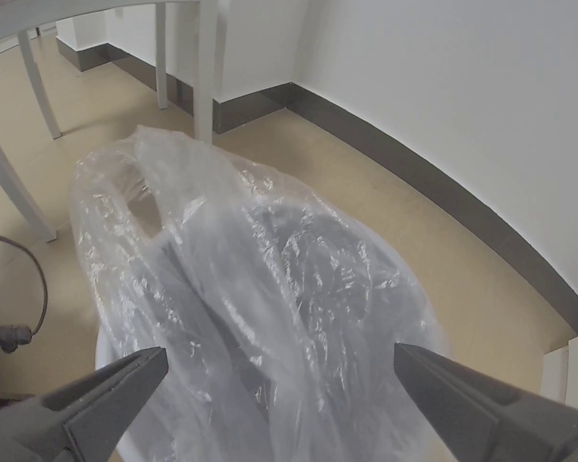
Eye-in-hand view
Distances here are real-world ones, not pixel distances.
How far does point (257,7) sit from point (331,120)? Approx. 15.0 in
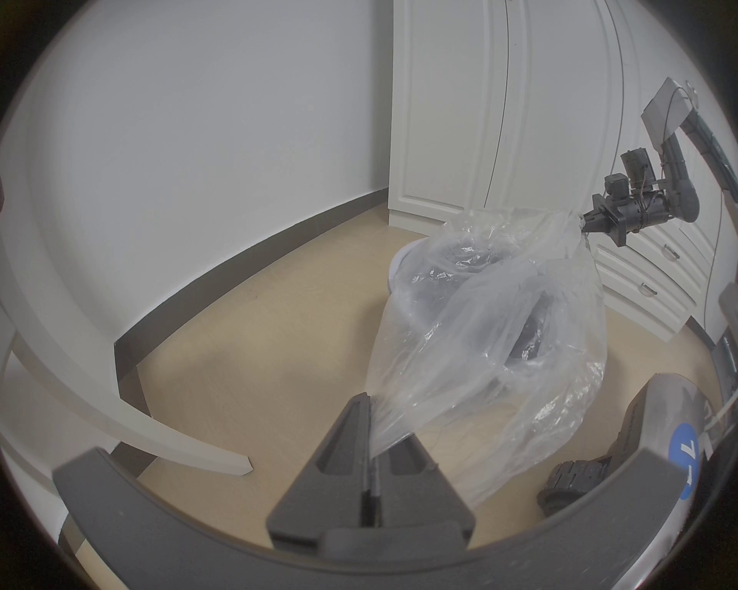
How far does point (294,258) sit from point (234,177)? Approx. 13.3 in
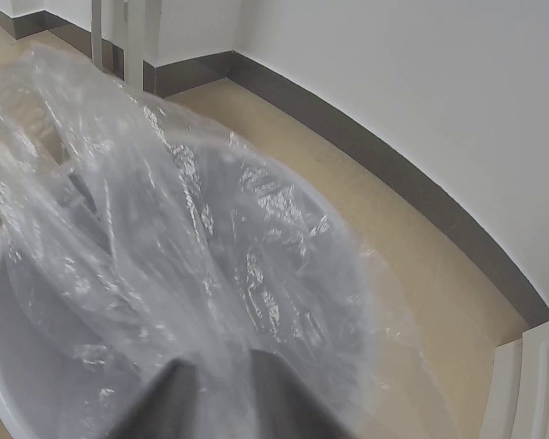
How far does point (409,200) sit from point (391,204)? Approx. 2.8 in
